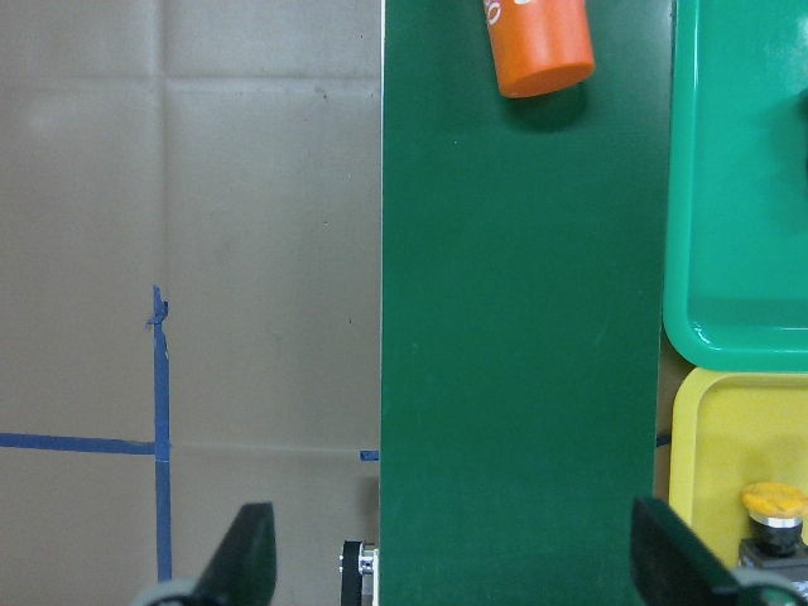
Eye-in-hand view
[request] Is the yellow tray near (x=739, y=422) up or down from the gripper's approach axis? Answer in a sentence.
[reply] In the gripper's frame, pointing straight at the yellow tray near (x=739, y=422) requires the gripper to move down.
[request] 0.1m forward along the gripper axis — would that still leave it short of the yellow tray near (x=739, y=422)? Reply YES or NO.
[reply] YES
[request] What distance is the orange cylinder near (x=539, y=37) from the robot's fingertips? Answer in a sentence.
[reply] The distance separating the orange cylinder near (x=539, y=37) from the fingertips is 0.218m.
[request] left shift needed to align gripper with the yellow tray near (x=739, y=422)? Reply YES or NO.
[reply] NO
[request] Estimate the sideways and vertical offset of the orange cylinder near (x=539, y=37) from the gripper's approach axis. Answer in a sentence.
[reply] To line the gripper up with the orange cylinder near (x=539, y=37) in its own frame, it should move 0.049m right and 0.171m up.
